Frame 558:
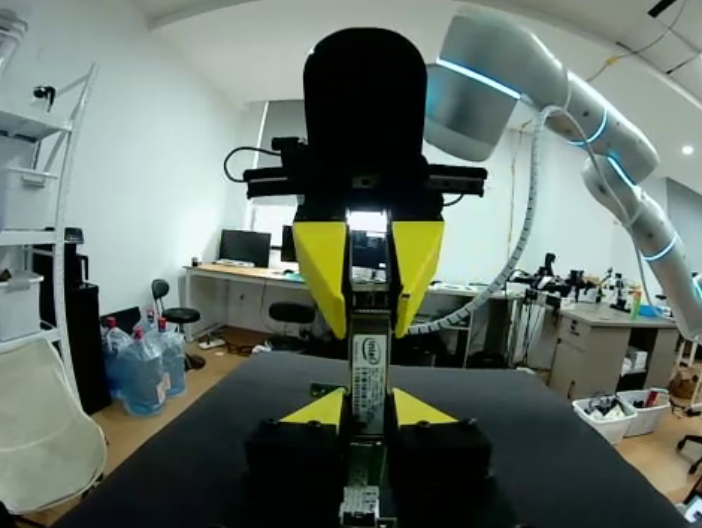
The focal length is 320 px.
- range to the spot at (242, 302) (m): 3.32
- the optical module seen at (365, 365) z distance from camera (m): 0.10
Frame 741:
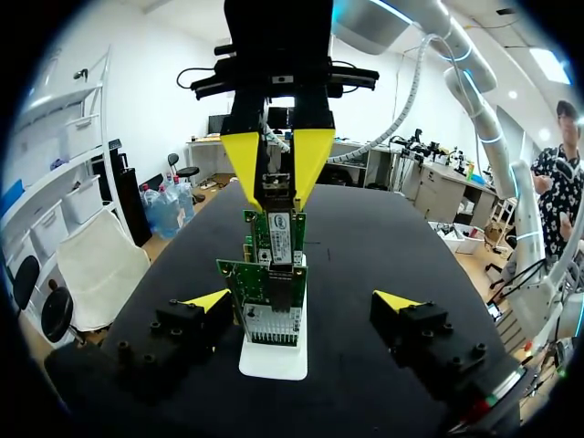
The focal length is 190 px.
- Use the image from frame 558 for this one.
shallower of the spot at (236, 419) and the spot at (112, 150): spot at (236, 419)
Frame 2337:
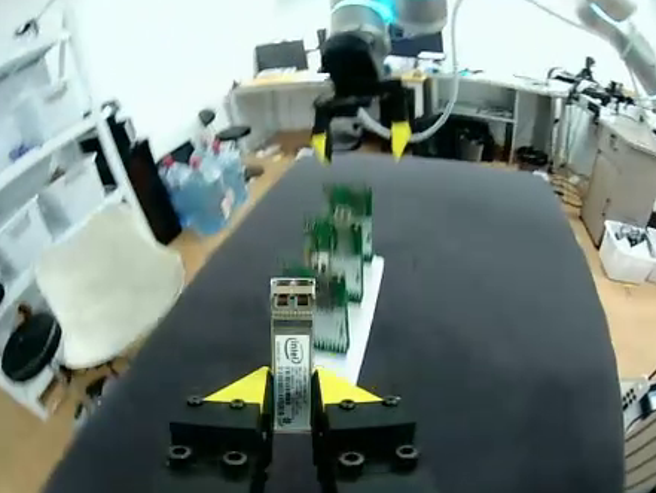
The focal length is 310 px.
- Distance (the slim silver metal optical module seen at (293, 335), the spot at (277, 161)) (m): 2.92
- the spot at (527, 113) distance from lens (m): 2.22
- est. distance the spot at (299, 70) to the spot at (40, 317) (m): 3.11
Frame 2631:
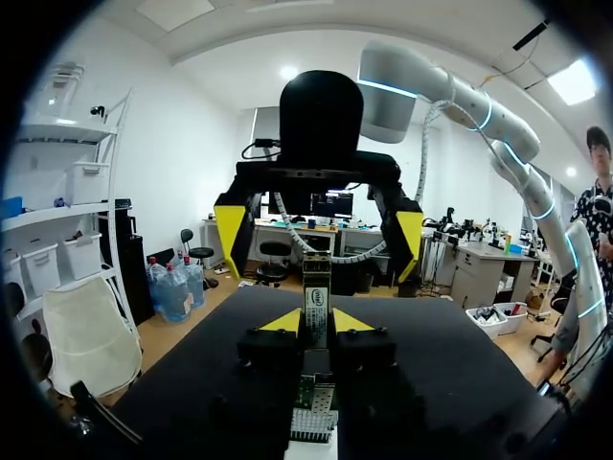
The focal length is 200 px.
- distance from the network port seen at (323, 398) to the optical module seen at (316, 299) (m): 0.09
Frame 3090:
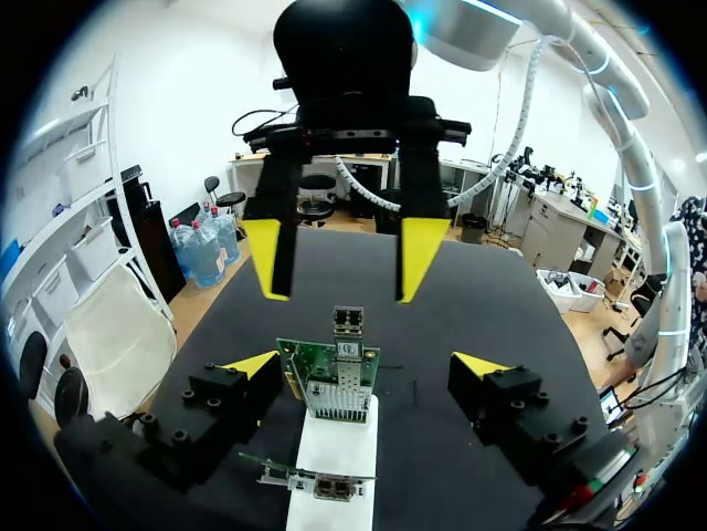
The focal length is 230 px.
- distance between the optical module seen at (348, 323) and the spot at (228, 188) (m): 2.85
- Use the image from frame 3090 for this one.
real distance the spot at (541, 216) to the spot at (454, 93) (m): 1.71
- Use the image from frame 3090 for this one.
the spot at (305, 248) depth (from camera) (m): 0.51
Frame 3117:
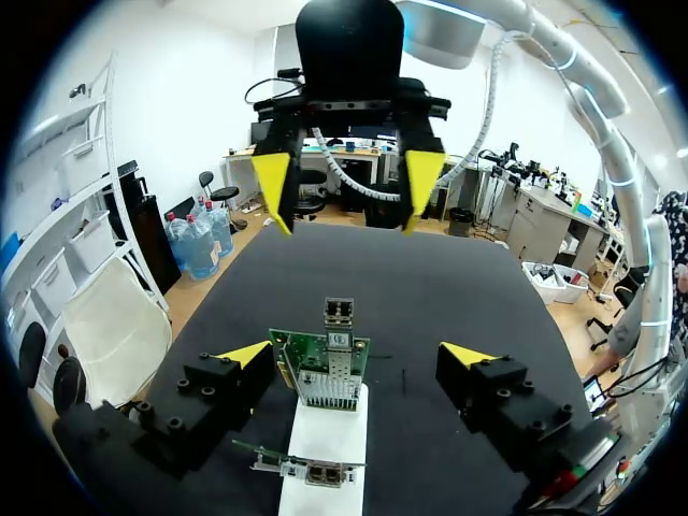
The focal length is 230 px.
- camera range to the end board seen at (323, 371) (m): 0.16
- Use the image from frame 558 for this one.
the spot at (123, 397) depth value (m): 1.39
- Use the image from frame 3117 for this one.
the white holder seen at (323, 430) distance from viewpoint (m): 0.19
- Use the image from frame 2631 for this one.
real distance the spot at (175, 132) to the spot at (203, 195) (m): 1.00
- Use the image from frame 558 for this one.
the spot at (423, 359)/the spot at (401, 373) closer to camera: spot at (401, 373)
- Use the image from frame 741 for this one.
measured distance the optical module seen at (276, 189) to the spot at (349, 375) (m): 0.22
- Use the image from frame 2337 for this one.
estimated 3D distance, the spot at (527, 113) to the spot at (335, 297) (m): 2.94
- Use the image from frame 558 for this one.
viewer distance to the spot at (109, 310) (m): 1.76
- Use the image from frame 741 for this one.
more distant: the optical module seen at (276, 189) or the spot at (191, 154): spot at (191, 154)
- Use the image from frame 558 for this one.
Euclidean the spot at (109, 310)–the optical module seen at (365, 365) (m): 2.43
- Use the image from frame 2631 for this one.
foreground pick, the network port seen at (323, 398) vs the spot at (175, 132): network port seen at (323, 398)
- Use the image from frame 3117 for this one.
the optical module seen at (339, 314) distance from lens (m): 0.13
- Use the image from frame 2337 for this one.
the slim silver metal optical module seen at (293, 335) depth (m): 0.10
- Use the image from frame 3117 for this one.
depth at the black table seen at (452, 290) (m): 0.40
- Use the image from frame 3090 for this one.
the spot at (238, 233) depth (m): 2.10
